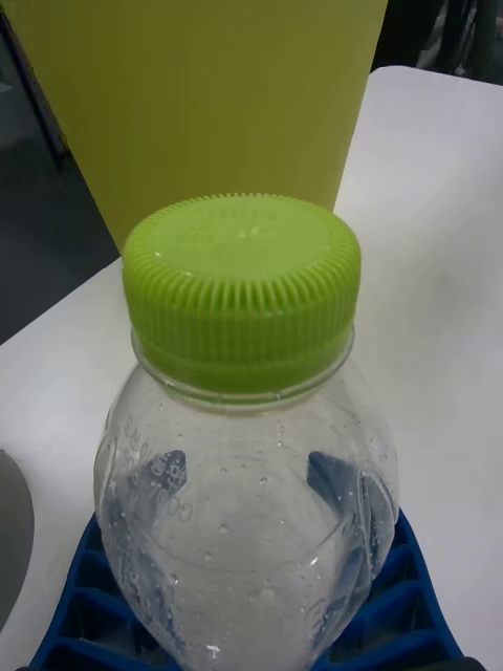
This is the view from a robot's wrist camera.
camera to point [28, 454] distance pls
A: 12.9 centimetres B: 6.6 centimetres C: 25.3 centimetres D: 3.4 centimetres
C
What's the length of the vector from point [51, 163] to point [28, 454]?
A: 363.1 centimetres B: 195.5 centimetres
B
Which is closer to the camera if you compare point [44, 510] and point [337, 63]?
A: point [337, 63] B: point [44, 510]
A
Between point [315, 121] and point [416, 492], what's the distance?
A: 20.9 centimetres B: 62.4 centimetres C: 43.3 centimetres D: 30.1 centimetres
A
